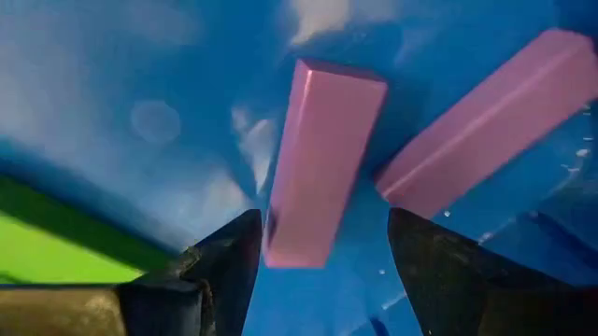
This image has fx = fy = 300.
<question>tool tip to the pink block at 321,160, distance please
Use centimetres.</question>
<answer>2.5</answer>
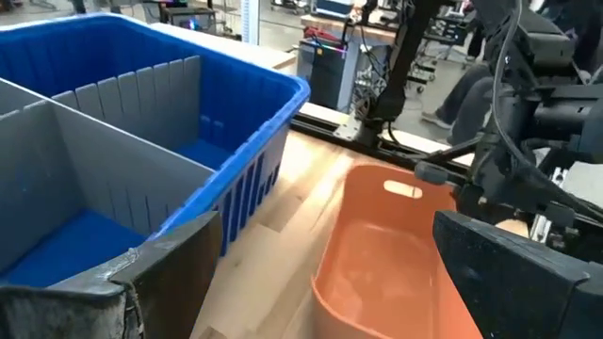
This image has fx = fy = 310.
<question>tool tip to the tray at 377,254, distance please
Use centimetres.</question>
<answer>42.1</answer>
